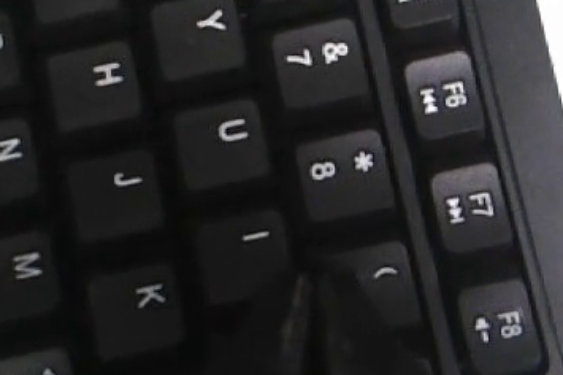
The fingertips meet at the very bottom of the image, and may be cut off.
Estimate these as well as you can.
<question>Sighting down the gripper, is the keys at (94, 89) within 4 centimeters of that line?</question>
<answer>No.</answer>
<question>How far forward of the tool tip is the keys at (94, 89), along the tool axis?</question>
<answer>Ignoring sideways offset, the keys at (94, 89) is ahead of the fingertips along the tool axis by 0.026 meters.</answer>
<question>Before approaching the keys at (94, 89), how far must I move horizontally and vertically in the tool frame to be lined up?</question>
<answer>Aligning the claw with the keys at (94, 89) in the gripper frame takes 0.036 meters left and 0.037 meters up.</answer>
